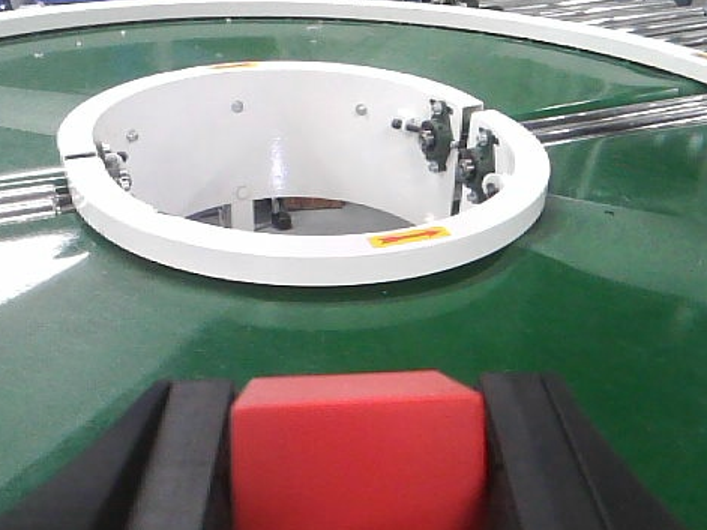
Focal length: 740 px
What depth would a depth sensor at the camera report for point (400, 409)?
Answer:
10.0 cm
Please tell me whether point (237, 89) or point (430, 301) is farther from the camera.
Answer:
Point (237, 89)
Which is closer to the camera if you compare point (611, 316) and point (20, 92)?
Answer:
Point (611, 316)
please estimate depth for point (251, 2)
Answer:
163.4 cm
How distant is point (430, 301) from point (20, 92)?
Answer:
81.6 cm
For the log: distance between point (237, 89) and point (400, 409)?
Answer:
113.2 cm
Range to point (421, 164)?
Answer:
113.1 cm
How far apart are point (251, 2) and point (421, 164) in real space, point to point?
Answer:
73.9 cm
